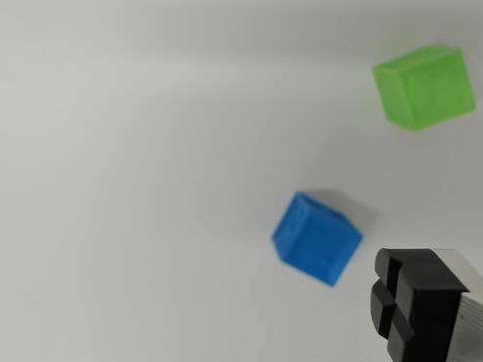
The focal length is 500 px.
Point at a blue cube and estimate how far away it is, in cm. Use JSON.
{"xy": [316, 236], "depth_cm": 43.6}
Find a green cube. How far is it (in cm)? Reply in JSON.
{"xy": [424, 86], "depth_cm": 41.3}
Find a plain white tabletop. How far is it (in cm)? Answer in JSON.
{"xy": [111, 86], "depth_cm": 46.5}
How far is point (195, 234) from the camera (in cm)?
48.7
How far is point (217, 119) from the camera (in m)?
0.470
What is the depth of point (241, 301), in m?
0.497
